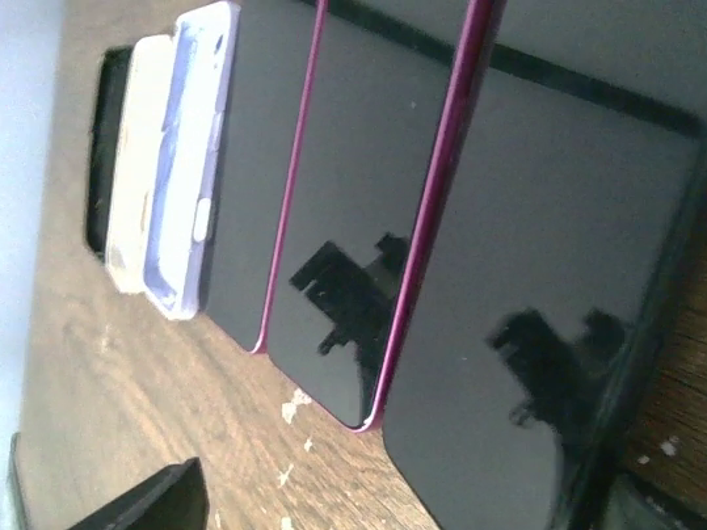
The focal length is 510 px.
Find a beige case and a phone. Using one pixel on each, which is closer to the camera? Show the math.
Beige case: pixel (148, 79), depth ≈ 31.7 cm
Phone: pixel (609, 118), depth ≈ 9.5 cm
Comparison: 9.5 < 31.7
Answer: phone
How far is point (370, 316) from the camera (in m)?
0.15
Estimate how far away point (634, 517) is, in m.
0.08
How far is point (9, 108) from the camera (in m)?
0.63
